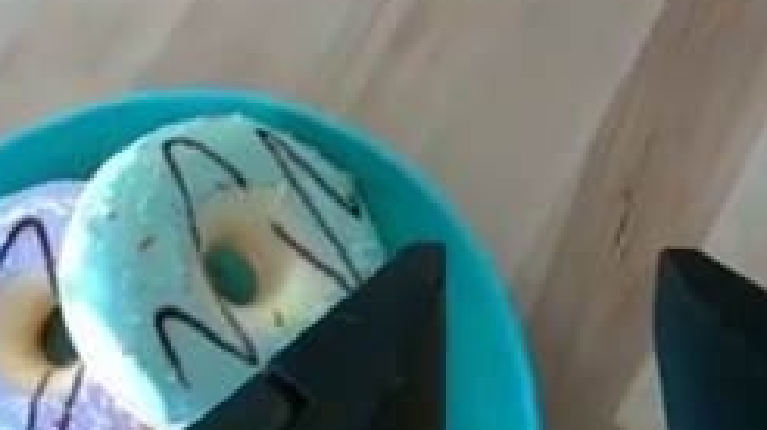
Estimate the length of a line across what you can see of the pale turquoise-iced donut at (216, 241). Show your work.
Actual span: about 7.8 cm
Edge pixels: (78, 354), (316, 153)
Span in pixels = sqrt((316 - 78)^2 + (354 - 153)^2) = 312 px
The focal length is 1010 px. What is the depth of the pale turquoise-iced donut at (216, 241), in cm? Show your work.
Distance from the camera = focal length * actual span / span in pixels = 1010 * 7.8 / 312 = 25.2 cm
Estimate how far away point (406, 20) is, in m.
0.321
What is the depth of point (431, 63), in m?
0.316
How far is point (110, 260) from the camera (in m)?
0.233
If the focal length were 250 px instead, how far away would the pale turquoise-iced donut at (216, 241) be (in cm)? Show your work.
Distance from the camera = focal length * actual span / span in pixels = 250 * 7.8 / 312 = 6.2 cm
